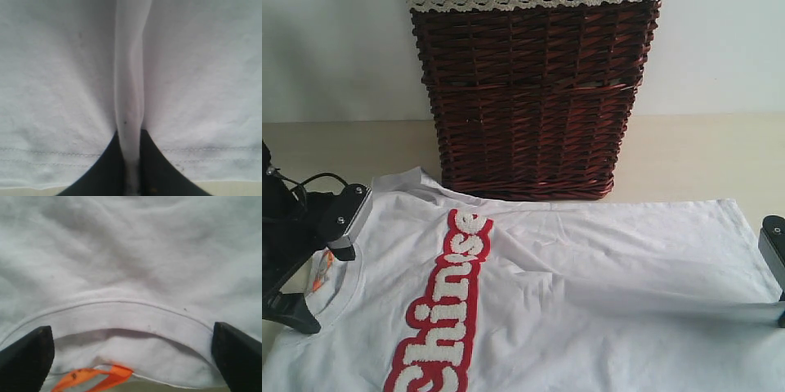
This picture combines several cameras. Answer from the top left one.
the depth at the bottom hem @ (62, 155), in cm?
The bottom hem @ (62, 155) sits about 14.3 cm away.
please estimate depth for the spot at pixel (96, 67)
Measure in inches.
Looks like 4.6 in.
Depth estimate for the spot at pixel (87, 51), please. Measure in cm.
Approximately 11.4 cm.
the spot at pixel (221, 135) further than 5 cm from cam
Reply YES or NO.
YES
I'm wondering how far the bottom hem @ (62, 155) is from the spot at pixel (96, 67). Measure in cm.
Close to 7.0 cm.
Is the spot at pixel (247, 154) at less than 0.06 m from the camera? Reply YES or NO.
NO
